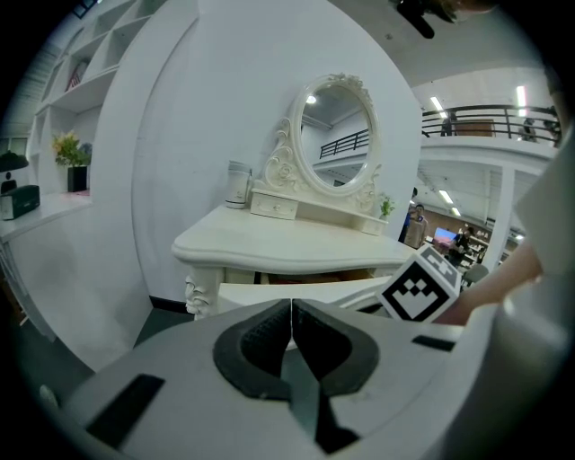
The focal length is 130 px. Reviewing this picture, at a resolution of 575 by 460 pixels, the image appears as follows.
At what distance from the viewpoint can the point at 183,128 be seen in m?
0.414

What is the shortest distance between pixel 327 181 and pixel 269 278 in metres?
0.595

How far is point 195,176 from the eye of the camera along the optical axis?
0.503 meters

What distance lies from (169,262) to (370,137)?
1350 millimetres

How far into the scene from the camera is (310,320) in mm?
76

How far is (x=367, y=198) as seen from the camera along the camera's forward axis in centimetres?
72.1

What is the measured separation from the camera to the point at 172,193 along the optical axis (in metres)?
0.493

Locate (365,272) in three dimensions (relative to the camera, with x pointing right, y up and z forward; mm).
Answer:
(228, -125, 359)

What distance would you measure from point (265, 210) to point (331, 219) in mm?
361

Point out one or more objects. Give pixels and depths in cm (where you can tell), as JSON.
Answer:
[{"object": "small jar", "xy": [238, 184], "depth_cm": 48.1}, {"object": "oval mirror", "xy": [337, 136]}]

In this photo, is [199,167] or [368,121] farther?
[368,121]

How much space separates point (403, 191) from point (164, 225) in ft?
5.193

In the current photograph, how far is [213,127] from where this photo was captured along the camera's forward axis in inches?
17.84

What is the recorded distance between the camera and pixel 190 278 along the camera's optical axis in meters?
0.208

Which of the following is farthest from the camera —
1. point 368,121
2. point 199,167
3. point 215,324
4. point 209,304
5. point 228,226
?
point 368,121

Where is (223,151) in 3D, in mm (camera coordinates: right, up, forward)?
(-282, 344, 503)

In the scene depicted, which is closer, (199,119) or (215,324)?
(215,324)

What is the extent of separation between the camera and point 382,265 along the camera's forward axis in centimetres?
33.5
